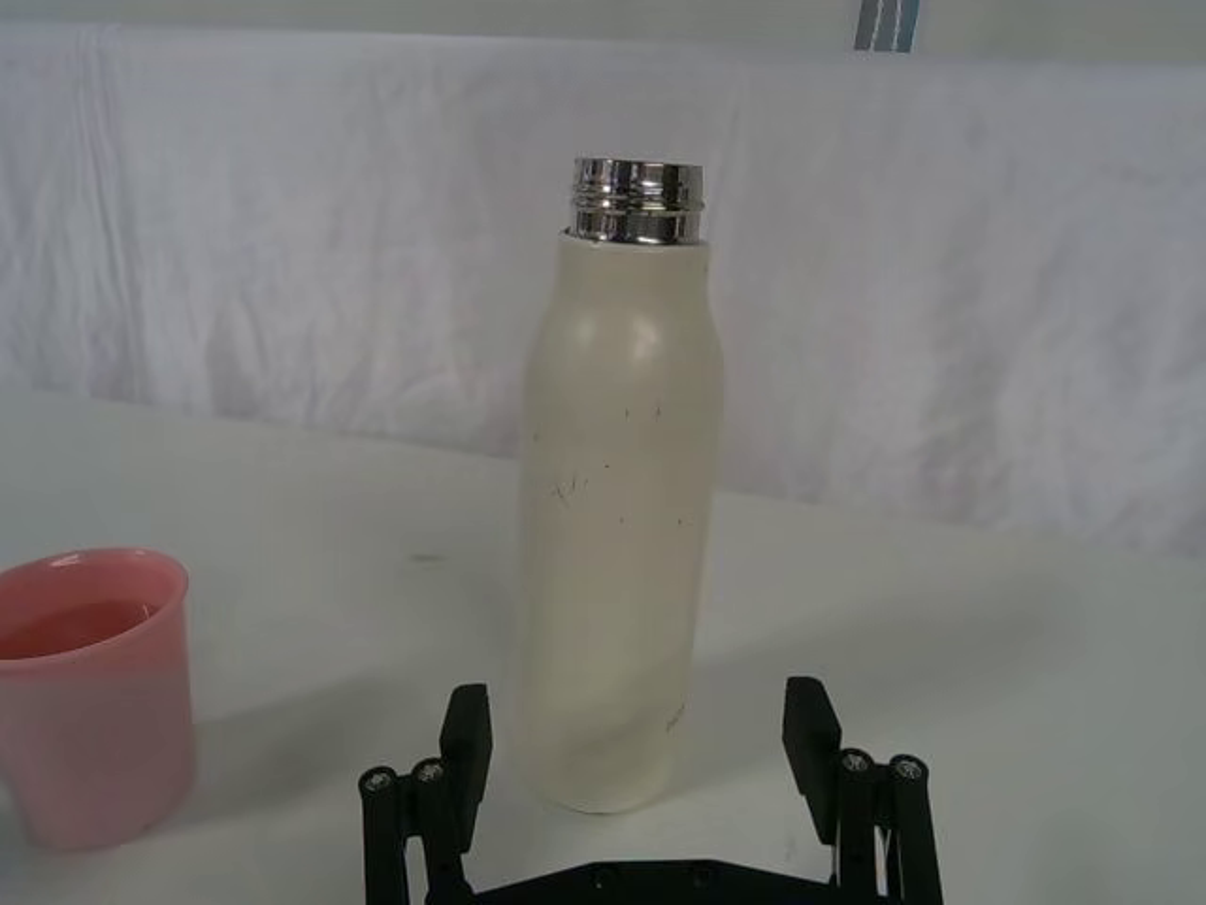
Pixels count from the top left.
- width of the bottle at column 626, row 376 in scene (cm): 5.9
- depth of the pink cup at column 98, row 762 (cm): 23.1
